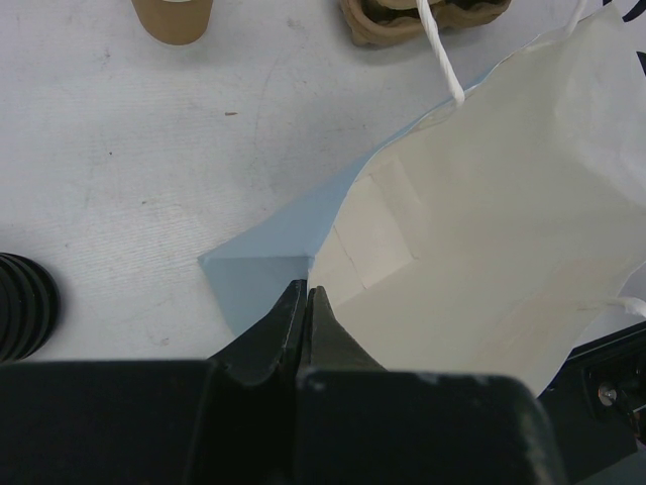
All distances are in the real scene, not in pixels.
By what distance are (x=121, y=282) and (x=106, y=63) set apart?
0.208 meters

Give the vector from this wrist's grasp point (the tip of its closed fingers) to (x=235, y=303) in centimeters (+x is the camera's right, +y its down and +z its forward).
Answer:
(-7.5, 3.6, 22.2)

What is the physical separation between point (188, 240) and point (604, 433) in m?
0.557

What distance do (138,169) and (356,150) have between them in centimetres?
22.4

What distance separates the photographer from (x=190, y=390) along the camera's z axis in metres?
0.032

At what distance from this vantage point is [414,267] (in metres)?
0.421

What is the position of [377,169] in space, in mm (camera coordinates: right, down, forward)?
(57, -79, 406)

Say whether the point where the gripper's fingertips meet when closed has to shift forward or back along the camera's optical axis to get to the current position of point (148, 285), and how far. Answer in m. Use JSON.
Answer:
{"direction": "forward", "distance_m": 0.213}

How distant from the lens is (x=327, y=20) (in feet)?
1.460

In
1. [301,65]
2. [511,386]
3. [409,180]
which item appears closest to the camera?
[511,386]

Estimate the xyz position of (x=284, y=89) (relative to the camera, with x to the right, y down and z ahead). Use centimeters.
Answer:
(-3.9, -16.8, 42.2)

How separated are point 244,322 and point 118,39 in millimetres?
296

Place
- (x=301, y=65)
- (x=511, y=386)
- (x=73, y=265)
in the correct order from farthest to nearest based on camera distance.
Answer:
(x=301, y=65)
(x=73, y=265)
(x=511, y=386)

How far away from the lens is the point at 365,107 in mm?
448

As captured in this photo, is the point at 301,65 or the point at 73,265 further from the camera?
the point at 301,65

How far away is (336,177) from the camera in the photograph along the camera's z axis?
0.420 meters

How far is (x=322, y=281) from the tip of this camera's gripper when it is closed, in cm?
25.5

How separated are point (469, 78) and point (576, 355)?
1.237ft

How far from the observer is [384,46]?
18.23 inches

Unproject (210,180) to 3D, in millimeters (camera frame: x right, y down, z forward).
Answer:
(-108, -65, 389)

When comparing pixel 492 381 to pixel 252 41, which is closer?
pixel 492 381

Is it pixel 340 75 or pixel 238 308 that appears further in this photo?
pixel 340 75

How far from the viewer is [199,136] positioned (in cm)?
39.1

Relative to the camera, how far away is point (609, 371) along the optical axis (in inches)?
20.14

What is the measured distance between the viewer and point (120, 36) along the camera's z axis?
37.8cm

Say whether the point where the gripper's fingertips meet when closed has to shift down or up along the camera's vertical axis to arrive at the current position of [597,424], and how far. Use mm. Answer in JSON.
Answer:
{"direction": "down", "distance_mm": 208}
